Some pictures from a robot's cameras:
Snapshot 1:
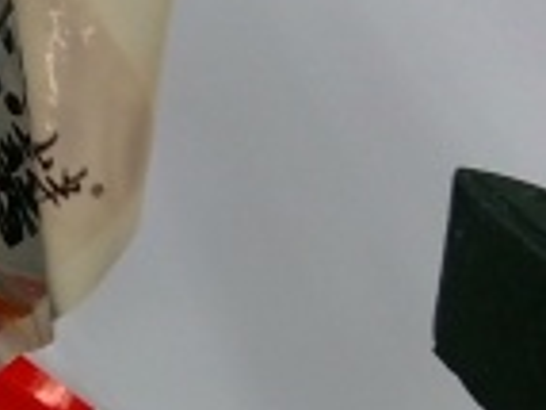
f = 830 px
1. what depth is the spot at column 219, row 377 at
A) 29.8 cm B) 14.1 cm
A
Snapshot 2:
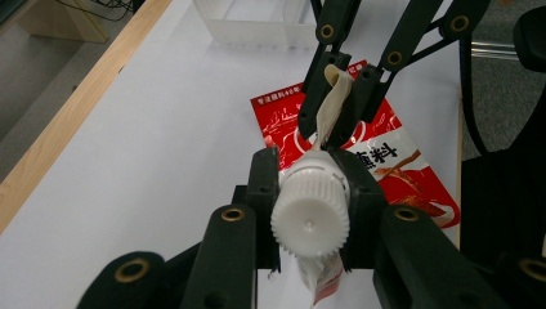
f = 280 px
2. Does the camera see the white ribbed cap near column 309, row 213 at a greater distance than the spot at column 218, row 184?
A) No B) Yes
A
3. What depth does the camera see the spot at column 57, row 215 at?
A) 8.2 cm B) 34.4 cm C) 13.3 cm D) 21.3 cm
B
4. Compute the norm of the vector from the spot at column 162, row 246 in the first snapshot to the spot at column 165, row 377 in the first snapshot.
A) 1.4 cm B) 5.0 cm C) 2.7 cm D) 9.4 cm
B
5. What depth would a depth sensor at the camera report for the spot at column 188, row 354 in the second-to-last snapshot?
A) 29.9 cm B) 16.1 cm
A
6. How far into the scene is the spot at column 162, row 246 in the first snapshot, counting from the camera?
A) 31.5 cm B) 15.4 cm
A
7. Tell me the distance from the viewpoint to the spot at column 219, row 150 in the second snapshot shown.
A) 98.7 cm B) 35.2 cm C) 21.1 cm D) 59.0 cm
B
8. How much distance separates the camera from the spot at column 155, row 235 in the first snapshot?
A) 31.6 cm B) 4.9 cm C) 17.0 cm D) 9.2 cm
A
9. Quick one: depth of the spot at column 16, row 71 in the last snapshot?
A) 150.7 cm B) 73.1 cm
A
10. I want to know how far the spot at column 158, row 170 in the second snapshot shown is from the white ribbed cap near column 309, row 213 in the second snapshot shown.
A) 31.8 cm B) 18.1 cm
A
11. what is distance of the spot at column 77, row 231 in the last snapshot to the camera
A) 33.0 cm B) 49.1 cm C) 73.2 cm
A
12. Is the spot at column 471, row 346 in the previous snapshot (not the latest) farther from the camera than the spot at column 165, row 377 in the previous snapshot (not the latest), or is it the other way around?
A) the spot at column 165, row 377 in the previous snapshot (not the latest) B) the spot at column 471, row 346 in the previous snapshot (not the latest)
A
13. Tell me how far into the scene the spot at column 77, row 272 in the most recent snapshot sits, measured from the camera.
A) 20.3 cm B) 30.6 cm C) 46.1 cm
B
